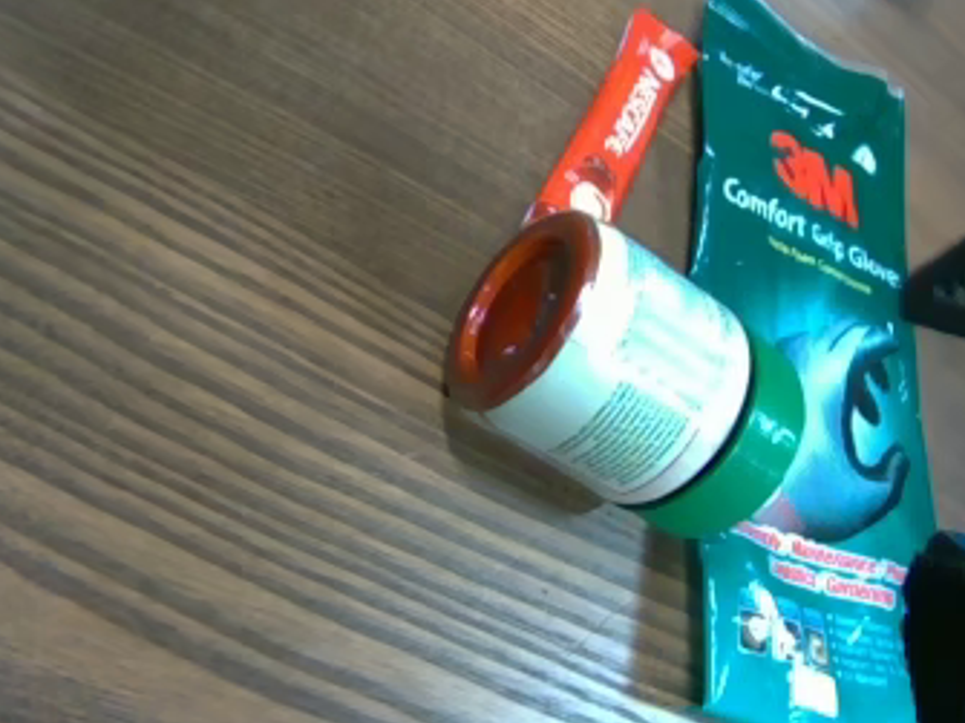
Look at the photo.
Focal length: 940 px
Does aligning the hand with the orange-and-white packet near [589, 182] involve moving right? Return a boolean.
true

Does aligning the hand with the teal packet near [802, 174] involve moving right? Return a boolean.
true

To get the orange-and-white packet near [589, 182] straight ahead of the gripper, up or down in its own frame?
down

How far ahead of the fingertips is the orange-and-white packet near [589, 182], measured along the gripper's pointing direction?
approx. 0.233 m

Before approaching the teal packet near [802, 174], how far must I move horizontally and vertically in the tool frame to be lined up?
0.155 m right, 0.068 m down

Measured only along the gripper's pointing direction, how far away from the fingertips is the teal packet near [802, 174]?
approx. 0.295 m

